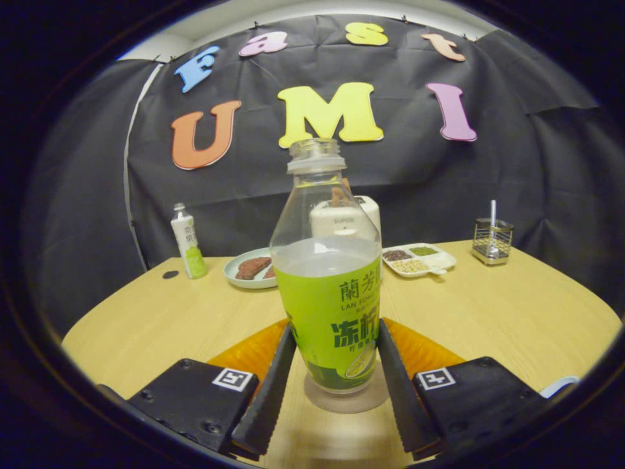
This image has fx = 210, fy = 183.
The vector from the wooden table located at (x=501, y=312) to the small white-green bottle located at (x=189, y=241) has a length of 67.2 cm.
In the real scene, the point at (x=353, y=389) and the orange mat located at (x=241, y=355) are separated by 10.1 cm, point to point.
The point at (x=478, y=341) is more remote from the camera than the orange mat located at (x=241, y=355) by 7.5 cm.
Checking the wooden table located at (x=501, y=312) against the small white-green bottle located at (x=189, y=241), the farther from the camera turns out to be the small white-green bottle.
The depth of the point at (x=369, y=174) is 60.2 cm.
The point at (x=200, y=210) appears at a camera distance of 69.4 cm.
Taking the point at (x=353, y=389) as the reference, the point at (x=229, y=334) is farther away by 14.3 cm.
